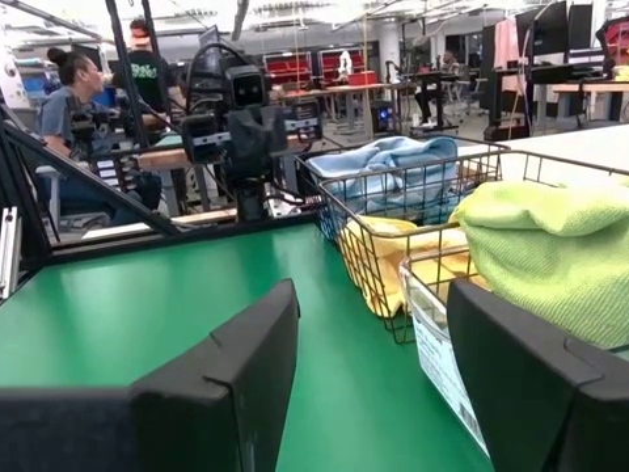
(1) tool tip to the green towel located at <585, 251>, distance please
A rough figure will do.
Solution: Around 0.20 meters.
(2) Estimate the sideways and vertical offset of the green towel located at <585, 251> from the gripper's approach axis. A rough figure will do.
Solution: Right 0.14 meters, down 0.04 meters.
